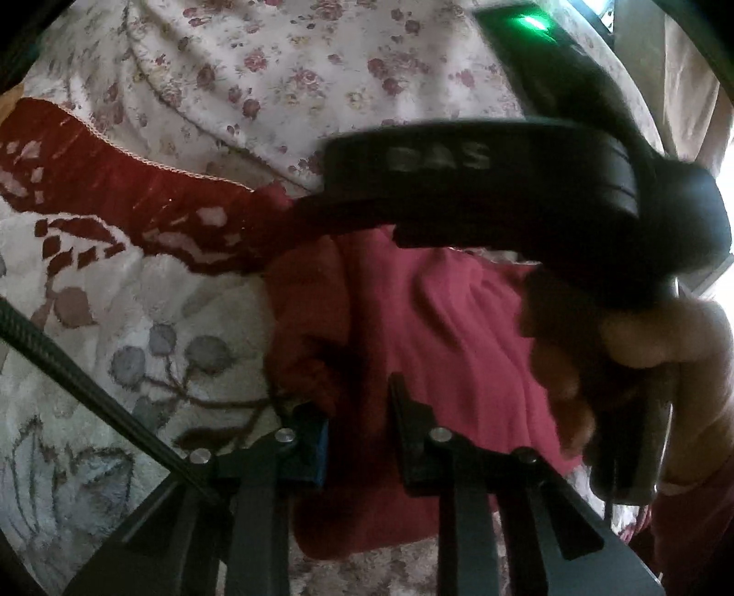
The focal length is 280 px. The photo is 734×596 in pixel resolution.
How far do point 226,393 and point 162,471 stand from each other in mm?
56

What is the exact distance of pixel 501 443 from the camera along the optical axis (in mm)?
153

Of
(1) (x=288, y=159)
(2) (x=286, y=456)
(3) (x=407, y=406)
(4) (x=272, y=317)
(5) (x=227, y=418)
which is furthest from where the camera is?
(1) (x=288, y=159)

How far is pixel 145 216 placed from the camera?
0.608ft

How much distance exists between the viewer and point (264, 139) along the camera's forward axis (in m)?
0.235

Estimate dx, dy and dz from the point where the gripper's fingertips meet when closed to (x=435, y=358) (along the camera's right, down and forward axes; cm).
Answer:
(4.4, -0.4, 3.5)

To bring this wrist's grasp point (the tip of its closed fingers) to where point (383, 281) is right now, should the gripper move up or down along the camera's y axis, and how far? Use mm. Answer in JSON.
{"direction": "up", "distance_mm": 51}

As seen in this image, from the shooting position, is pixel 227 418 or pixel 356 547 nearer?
pixel 356 547

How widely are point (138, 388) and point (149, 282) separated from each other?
6.8 centimetres

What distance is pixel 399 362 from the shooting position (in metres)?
0.147

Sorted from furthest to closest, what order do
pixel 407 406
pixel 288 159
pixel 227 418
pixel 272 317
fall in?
pixel 288 159
pixel 272 317
pixel 227 418
pixel 407 406

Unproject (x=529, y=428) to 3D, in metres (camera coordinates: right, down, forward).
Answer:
(0.126, 0.092, 0.171)

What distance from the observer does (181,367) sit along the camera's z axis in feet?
0.411

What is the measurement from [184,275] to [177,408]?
88 millimetres

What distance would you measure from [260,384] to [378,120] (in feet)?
0.882

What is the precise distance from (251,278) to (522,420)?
0.220 meters

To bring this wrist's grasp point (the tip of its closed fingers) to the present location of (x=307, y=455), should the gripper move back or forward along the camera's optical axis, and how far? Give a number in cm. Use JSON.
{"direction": "back", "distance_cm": 5.5}

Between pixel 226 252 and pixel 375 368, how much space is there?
0.144m

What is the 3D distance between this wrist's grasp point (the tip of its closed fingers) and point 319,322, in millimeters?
34

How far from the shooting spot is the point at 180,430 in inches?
4.17

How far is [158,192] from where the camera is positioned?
20.4cm

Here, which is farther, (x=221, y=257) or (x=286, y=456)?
(x=221, y=257)

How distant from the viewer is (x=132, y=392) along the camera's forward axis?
0.103 meters

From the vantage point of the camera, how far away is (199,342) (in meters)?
0.139

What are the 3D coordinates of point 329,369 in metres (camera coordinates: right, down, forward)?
(-0.015, 0.028, 0.124)

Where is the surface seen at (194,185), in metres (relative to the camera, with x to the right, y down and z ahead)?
(-0.169, -0.122, 0.227)

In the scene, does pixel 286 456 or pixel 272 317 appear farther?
pixel 272 317
